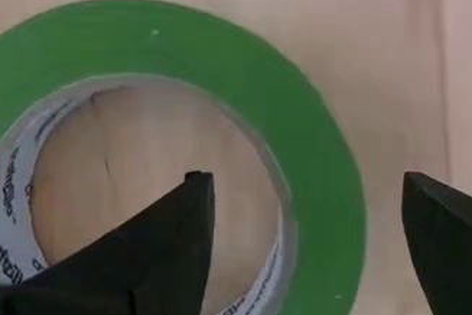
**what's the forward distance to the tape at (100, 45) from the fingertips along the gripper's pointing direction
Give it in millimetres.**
Approximately 11 millimetres.

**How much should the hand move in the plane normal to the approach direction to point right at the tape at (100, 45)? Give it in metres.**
You'd move 0.049 metres to the left and 0.034 metres up.

